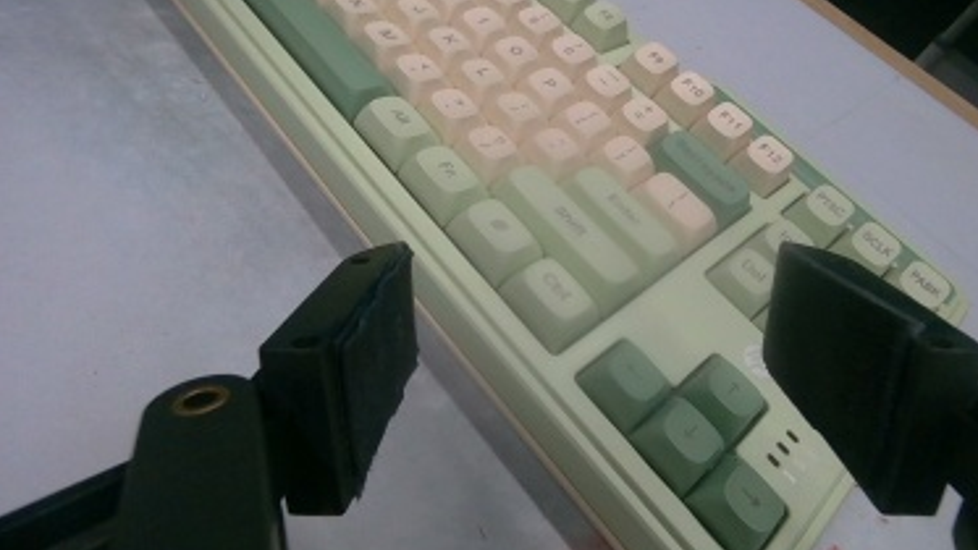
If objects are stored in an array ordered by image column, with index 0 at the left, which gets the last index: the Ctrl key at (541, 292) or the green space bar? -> the Ctrl key
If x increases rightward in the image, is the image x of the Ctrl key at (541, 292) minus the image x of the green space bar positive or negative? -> positive
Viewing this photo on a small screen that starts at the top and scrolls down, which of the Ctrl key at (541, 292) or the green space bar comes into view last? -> the Ctrl key
